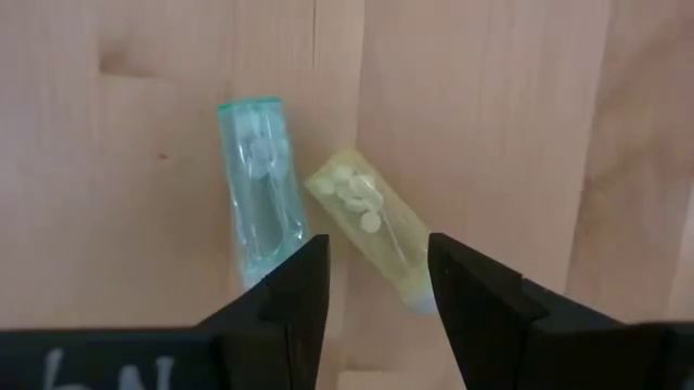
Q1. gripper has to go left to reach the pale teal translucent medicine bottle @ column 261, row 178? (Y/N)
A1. Y

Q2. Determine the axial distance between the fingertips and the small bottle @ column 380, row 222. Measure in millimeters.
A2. 14mm

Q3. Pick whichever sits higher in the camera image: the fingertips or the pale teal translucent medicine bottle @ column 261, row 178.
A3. the pale teal translucent medicine bottle @ column 261, row 178

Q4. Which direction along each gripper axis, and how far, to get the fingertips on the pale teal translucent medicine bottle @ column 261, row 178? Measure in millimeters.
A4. 38mm left, 20mm up, 14mm forward

